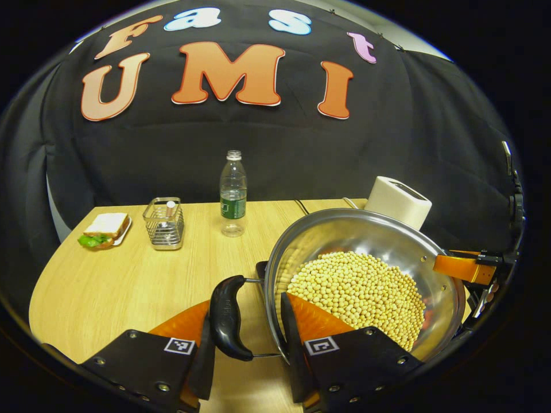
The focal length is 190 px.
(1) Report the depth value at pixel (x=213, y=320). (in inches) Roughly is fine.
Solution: 4 inches
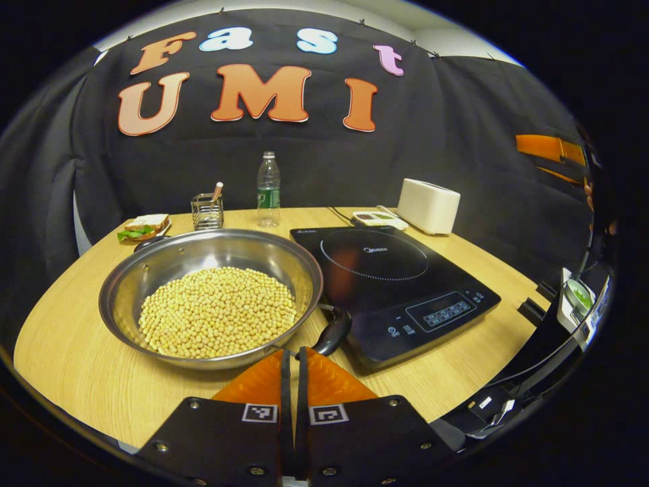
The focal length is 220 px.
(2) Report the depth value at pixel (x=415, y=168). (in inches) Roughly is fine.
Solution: 38 inches
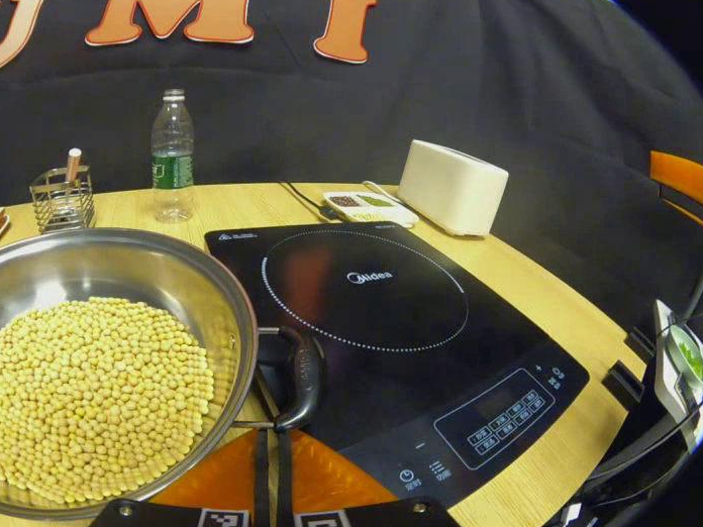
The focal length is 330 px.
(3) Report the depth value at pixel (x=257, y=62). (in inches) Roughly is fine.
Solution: 23 inches
